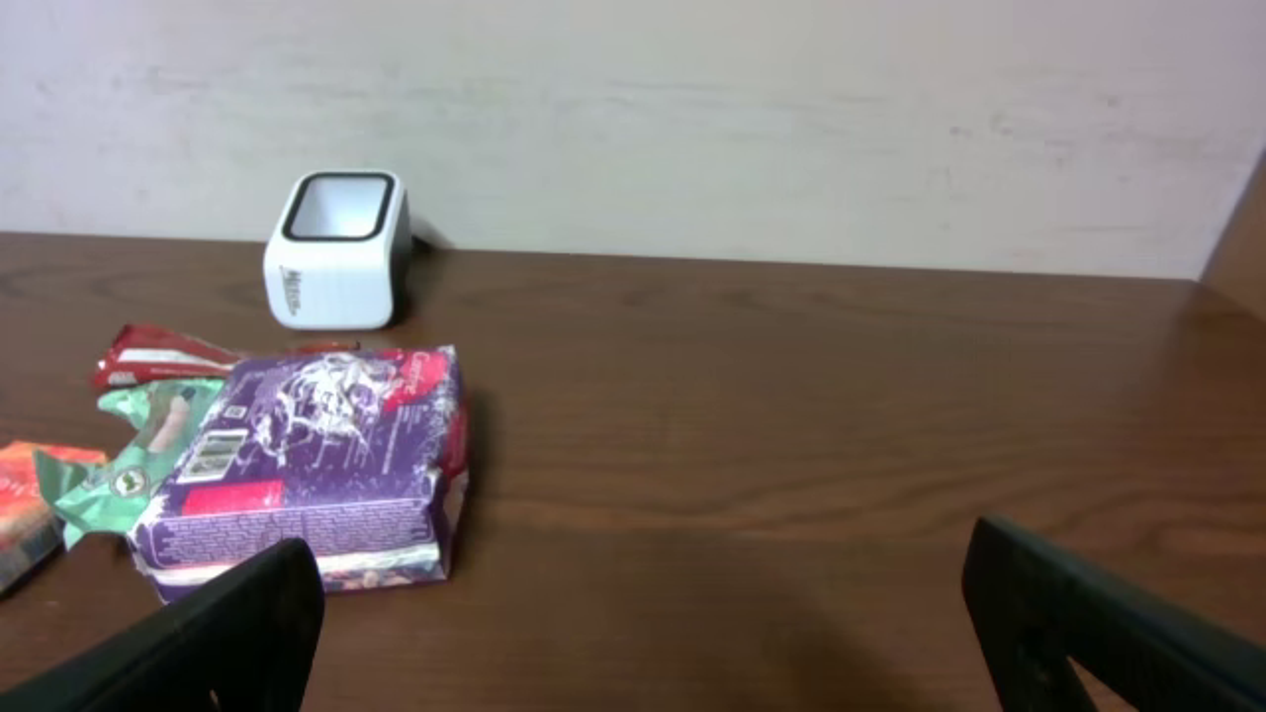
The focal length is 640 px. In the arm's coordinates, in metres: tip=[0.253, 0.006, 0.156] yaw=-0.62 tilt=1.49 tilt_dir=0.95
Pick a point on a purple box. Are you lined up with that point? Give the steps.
Purple box: pixel (323, 461)
Spot straight below the gripper: below the image
Error right in the image ≈ -0.126 m
Error up in the image ≈ 0.145 m
Image right, in the arm's axes = (cos(yaw), sin(yaw)) = (cos(-0.62), sin(-0.62)) = (0.814, -0.581)
Image up, in the arm's axes = (-sin(yaw), cos(yaw)) = (0.581, 0.814)
Move = error right · image right + error up · image up = -0.126 · (0.814, -0.581) + 0.145 · (0.581, 0.814) = (-0.018, 0.191) m
New position = tip + move = (0.253, 0.006) + (-0.018, 0.191) = (0.235, 0.197) m
Length of the move = √((-0.018)² + 0.191²) = 0.192 m
Lined up (within 0.02 m)? 0.192 ≥ 0.02, so no
